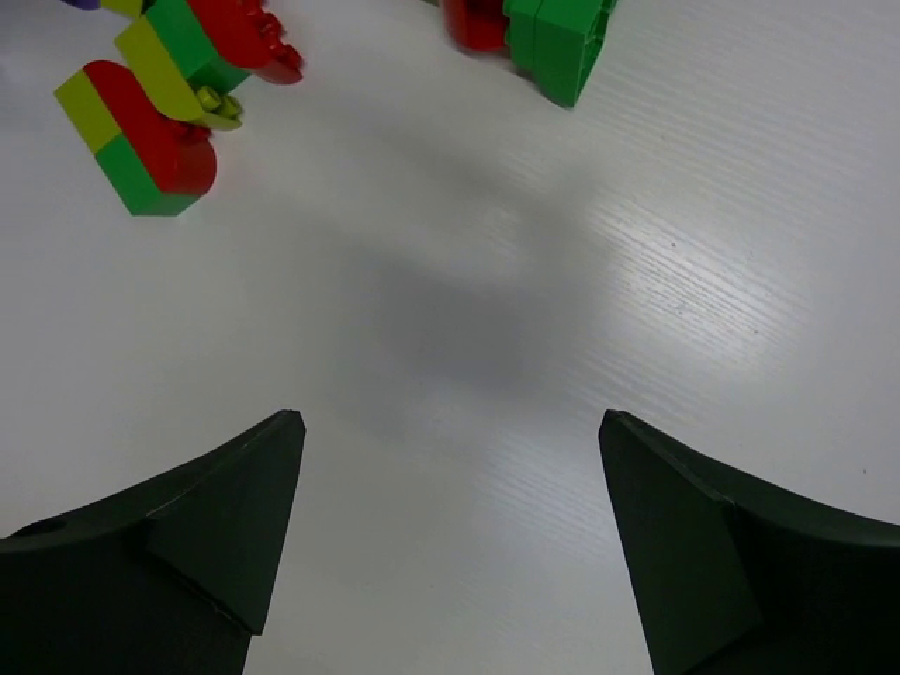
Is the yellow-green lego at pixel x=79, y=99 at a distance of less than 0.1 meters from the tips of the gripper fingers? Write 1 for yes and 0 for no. 0
